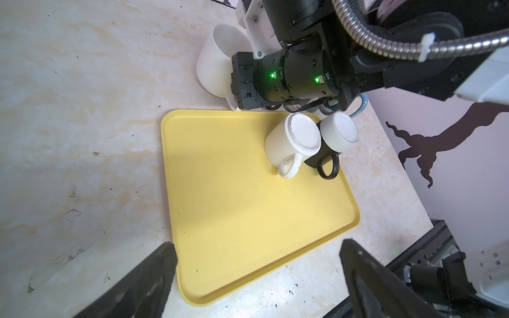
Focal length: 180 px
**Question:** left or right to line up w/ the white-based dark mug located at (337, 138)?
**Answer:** Right

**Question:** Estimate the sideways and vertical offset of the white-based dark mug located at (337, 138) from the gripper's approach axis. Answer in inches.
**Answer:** Right by 6.0 inches and down by 1.6 inches

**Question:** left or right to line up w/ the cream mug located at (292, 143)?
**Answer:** Right

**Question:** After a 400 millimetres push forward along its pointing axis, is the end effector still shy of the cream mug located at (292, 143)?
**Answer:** No

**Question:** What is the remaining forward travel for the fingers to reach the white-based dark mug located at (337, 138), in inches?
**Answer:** 9.6 inches

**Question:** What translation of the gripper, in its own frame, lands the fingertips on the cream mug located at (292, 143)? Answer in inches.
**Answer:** Right by 2.4 inches, down by 1.4 inches and forward by 8.2 inches

